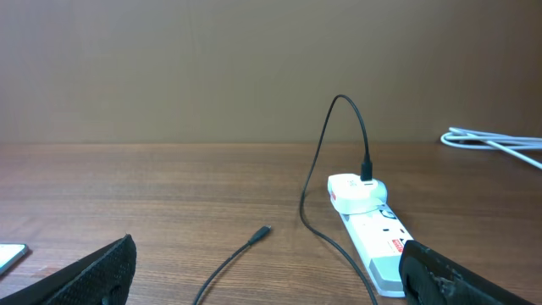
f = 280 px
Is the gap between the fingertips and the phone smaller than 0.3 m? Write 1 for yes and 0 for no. 0
